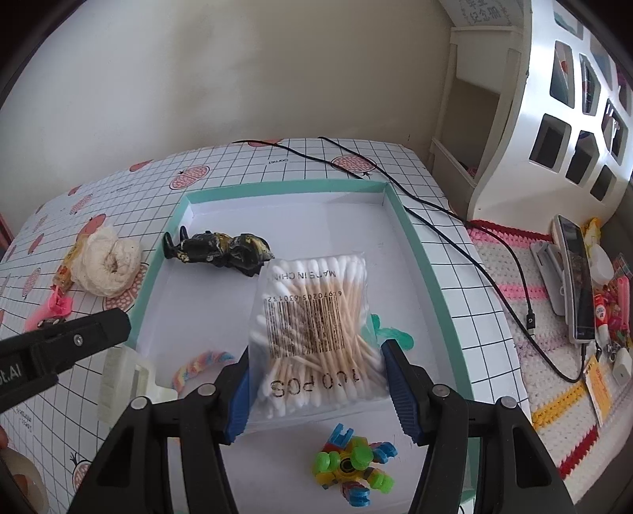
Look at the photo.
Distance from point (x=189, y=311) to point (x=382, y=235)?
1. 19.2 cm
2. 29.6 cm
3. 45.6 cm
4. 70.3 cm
1
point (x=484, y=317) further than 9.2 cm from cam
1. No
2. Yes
2
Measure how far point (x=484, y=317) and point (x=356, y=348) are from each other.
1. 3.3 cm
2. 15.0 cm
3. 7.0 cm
2
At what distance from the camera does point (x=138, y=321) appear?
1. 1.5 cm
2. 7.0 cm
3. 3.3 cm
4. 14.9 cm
4
